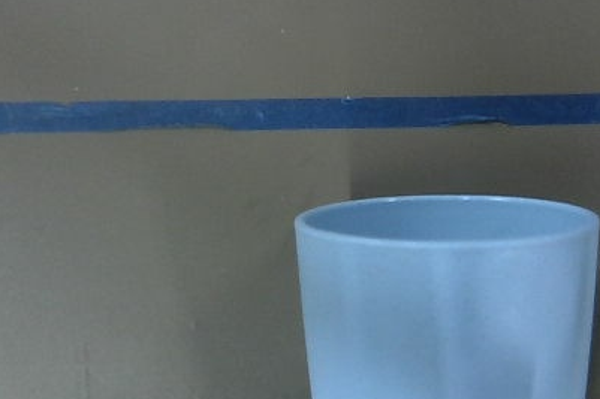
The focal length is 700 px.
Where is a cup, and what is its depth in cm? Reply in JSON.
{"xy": [446, 305], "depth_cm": 15.5}
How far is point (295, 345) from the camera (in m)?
0.223
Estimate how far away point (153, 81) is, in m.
0.218
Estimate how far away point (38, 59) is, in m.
0.216
